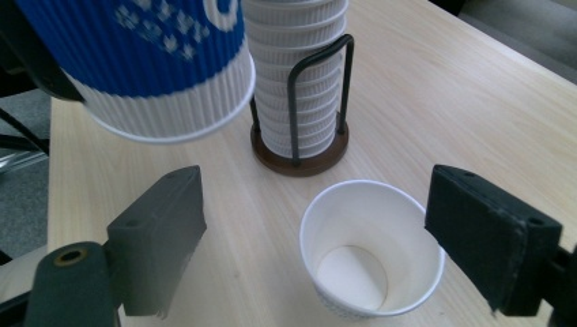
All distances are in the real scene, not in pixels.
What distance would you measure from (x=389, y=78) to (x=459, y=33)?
15.6 cm

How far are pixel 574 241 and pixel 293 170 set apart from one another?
0.248 m

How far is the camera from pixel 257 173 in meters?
0.308

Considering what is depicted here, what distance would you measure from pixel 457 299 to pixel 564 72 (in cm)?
168.3

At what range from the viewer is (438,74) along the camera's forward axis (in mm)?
386

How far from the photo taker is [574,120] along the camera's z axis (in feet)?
1.068

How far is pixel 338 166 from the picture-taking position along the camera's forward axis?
308 mm

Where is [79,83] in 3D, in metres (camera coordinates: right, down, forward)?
(-0.069, -0.026, 0.097)

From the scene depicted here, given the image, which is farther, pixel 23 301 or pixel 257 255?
pixel 257 255

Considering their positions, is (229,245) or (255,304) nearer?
(255,304)

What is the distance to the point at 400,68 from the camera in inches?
15.67

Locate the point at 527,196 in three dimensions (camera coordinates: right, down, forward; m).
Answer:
(0.224, 0.032, 0.274)

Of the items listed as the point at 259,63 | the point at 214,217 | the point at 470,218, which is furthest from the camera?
the point at 214,217

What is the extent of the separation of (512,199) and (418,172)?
237 mm

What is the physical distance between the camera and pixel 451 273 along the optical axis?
238 millimetres

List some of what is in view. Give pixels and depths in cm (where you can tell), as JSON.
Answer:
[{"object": "small white paper cup", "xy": [370, 256], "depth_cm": 25.0}, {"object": "wire holder", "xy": [300, 160]}]

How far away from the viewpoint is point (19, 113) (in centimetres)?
140.2

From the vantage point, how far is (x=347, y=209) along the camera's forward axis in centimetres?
20.8
